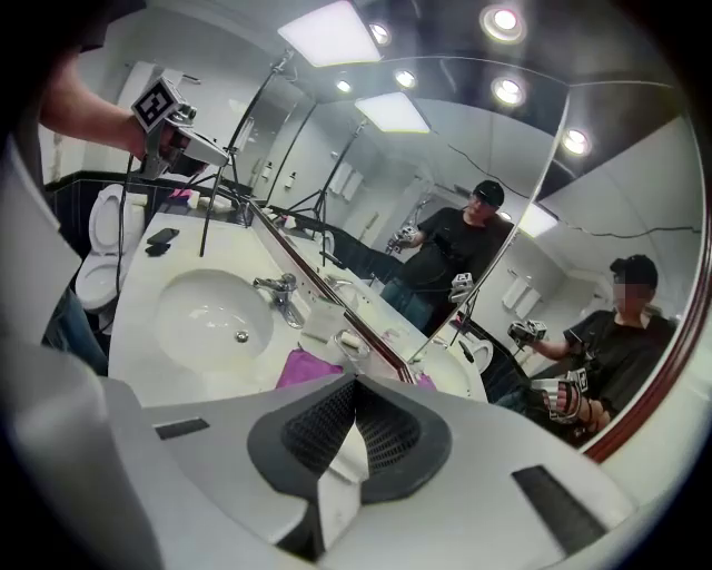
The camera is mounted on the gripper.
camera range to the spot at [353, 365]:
19.9 inches
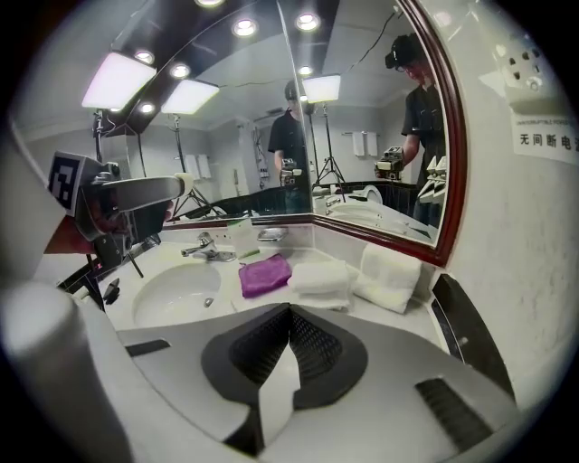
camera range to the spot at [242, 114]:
63.2 inches
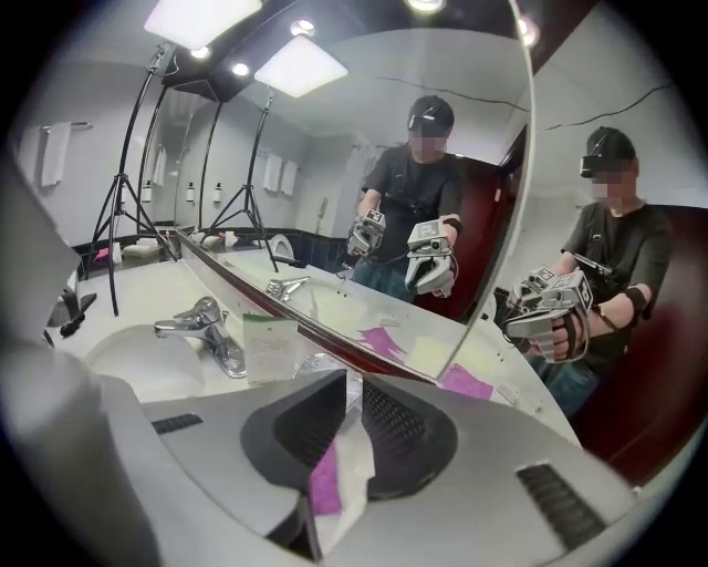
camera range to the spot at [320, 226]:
75.0 inches
